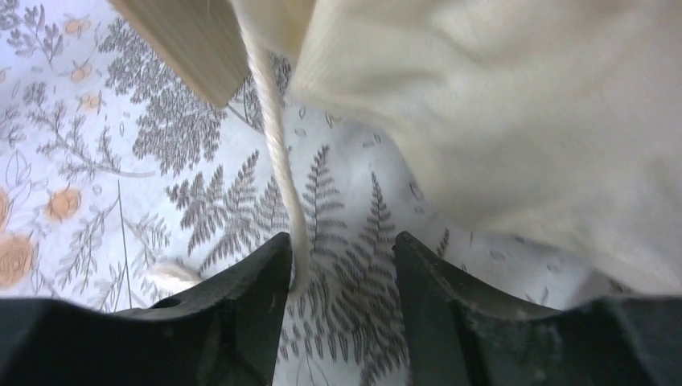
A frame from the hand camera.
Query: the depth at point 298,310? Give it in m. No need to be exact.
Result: roughly 0.15 meters
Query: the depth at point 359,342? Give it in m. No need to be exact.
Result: roughly 0.14 meters
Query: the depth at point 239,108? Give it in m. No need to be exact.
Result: roughly 0.19 meters
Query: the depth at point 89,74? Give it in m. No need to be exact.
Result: roughly 0.23 meters
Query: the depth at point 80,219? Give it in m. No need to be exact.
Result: roughly 0.19 meters
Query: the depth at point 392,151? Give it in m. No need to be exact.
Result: roughly 0.17 meters
